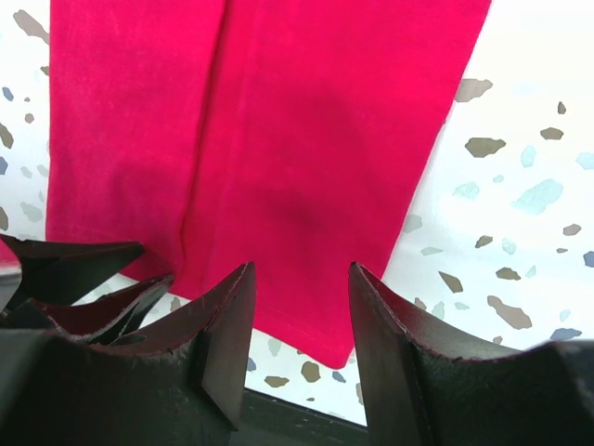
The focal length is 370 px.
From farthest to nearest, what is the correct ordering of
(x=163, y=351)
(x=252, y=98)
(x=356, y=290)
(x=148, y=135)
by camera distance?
(x=148, y=135), (x=252, y=98), (x=356, y=290), (x=163, y=351)

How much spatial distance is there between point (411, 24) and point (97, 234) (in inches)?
9.68

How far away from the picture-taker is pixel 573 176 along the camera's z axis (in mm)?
185

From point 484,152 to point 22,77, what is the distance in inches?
11.63

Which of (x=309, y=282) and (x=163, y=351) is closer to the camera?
(x=163, y=351)

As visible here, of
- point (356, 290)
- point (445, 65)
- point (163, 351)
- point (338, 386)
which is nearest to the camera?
point (163, 351)

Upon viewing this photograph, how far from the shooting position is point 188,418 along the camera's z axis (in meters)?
0.067

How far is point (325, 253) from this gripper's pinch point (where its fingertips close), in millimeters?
80

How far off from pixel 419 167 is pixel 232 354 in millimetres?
146

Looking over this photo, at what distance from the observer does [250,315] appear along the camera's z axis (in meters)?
0.134

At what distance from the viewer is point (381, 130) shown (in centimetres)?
19.8

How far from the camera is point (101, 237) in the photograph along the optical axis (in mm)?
266

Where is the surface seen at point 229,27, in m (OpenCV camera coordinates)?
(-0.041, -0.111, 0.199)

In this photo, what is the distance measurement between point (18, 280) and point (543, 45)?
22.8 cm

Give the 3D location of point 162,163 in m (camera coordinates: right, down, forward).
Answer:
(-0.091, -0.042, 0.233)

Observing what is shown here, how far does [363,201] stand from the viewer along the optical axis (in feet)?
0.698

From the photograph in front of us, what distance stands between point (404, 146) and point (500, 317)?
0.120 metres

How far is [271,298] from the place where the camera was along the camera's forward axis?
0.245 m

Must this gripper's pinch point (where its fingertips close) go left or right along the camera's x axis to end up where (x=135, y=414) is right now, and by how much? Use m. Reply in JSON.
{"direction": "left", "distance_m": 0.023}

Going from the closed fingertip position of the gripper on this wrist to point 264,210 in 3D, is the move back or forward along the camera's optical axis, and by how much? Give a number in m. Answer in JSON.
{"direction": "forward", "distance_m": 0.079}

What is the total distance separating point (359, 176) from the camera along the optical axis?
0.209 m

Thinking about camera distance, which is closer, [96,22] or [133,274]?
[96,22]

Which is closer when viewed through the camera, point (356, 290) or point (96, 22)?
point (356, 290)

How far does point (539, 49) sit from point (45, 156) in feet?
1.027

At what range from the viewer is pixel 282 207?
22.5cm

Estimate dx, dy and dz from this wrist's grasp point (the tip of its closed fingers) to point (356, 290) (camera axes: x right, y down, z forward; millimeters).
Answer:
(20, 4, -21)

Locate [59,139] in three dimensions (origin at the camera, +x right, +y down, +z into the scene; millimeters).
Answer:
(-168, -61, 247)
